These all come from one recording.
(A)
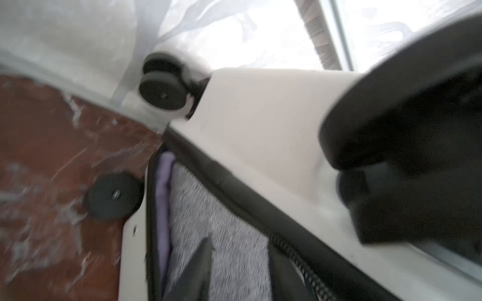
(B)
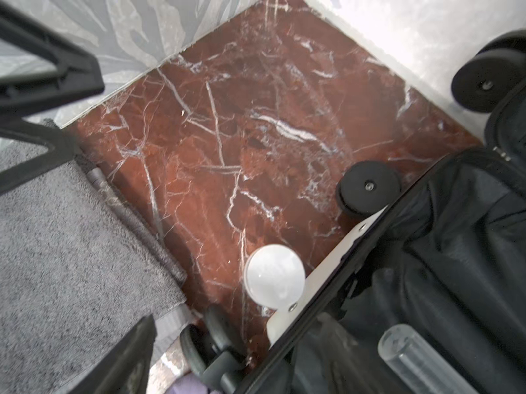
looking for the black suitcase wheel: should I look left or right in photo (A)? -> left
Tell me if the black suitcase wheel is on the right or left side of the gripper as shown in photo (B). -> right
